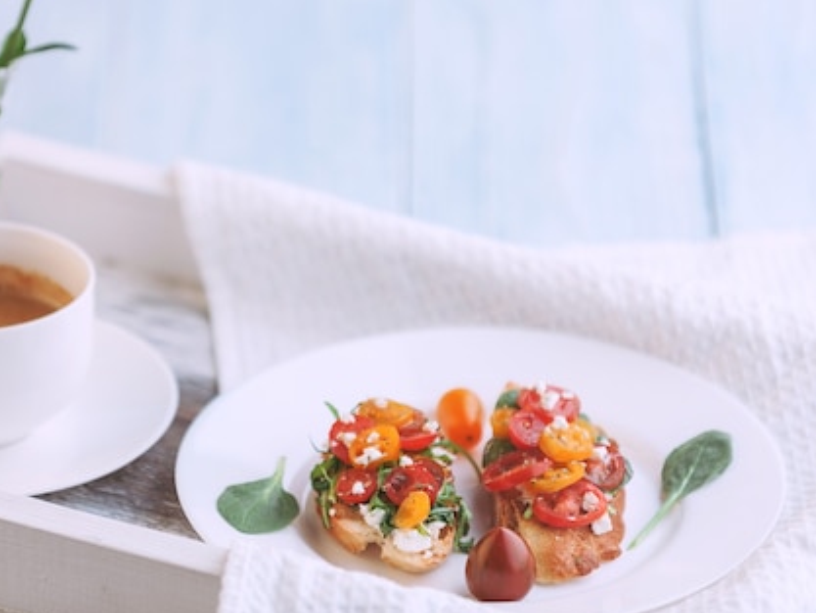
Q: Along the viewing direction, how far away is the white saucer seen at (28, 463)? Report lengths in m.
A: Maybe 1.082 m.
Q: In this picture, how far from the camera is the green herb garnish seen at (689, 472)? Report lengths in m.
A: It's 1.073 m away.
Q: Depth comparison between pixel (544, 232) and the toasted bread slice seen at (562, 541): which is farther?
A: Pixel (544, 232) is further.
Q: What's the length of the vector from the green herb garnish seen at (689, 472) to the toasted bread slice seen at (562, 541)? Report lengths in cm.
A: Just about 7.7 cm.
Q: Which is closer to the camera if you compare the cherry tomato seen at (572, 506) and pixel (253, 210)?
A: The cherry tomato seen at (572, 506), I think.
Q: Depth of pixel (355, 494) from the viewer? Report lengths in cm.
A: 102.8 cm.
